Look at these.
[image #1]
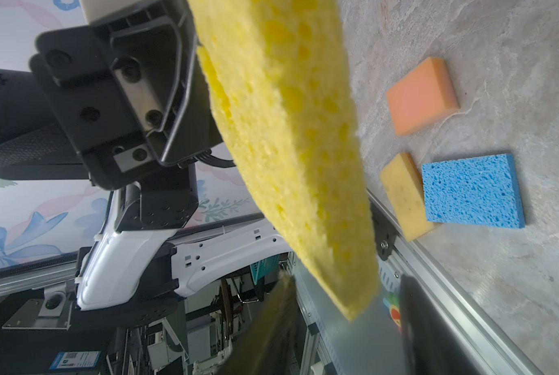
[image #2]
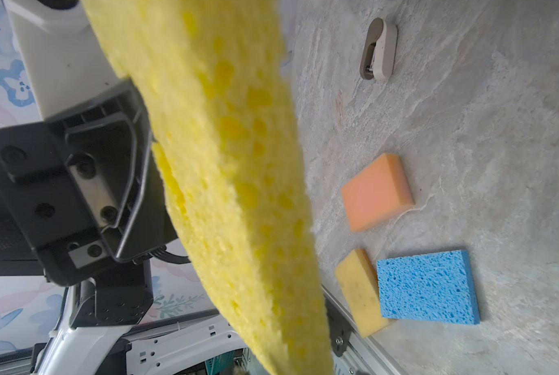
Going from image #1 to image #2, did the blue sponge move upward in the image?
no
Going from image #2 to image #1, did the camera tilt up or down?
down
